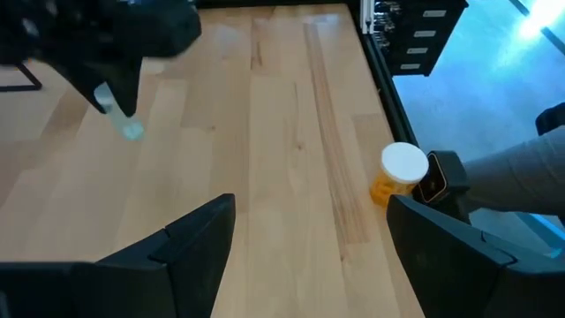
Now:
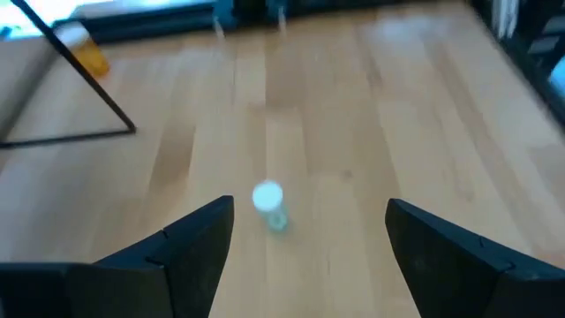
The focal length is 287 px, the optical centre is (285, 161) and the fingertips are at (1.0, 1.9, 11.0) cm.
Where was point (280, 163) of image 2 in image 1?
[160, 118]
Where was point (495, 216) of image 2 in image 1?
[314, 162]
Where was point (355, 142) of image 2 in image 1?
[225, 106]
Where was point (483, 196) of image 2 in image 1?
[310, 147]
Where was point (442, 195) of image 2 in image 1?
[280, 147]
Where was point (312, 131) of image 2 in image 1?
[194, 96]
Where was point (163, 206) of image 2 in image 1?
[52, 146]
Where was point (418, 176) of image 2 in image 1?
[266, 133]
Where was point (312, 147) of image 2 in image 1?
[190, 107]
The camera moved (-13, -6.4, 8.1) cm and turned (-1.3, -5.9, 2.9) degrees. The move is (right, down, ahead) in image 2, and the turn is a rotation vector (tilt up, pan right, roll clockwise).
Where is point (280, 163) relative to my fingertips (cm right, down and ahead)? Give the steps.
Same point in image 1: (160, 118)
Lens distortion: small
Corrected for the turn = (160, 118) rotated by (1.3, 5.9, -2.9) degrees = (191, 119)
Parallax in x = 191 − 280 = -89 px
Pixels from centre = 191 − 285 = -94 px
Depth = (focal length × move right − pixels from centre × move ahead) / parallax = (287 × (-13) − (-94) × 8.1) / (-89) = (-3731 − (-761.4)) / (-89) = -2969.6 / (-89) = 33.4 cm
Right of the camera = (x − centre x) × depth / focal length = (280 − 285) × 33.4 / 287 = -0.6 cm
Down from the camera = (y − centre y) × depth / focal length = (163 − 161) × 33.4 / 287 = 0.2 cm
Offset = (right, down, depth) − fingertips = (-0.6, 0.2, 33.4) − (1.0, 1.9, 11.0) = (-1.6, -1.7, 22.4) cm
Would closing now pinch that exact spot? no
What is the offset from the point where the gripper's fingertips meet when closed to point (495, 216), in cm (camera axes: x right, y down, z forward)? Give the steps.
Same point in image 1: (314, 162)
Lens distortion: small
Corrected for the turn = (314, 162) rotated by (1.3, 5.9, -2.9) degrees = (344, 153)
Parallax in x = 344 − 495 = -151 px
Pixels from centre = 344 − 285 = 59 px
Depth = (focal length × move right − pixels from centre × move ahead) / parallax = (287 × (-13) − 59 × 8.1) / (-151) = (-3731 − 477.9) / (-151) = -4208.9 / (-151) = 27.9 cm
Right of the camera ≈ 20.8 cm
Down from the camera ≈ 5.5 cm
Offset = (right, down, depth) − fingertips = (20.8, 5.5, 27.9) − (1.0, 1.9, 11.0) = (19.8, 3.6, 16.9) cm
Would closing now pinch that exact spot? no
